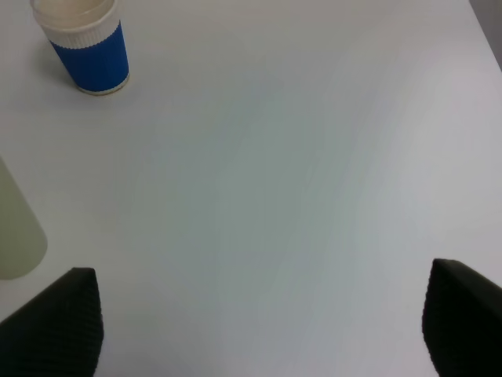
If the pale green cup at (16, 228) slid sideways at a constant speed, which way, right or left, would get it out of the photo later?
Answer: right
To keep the pale green cup at (16, 228) in view, which half of the photo should you cover, the right or left?
Answer: right
Sweeping your gaze up the frame from its lower edge, which would you notice first, the blue cup at (86, 45) or the pale green cup at (16, 228)?
Answer: the pale green cup
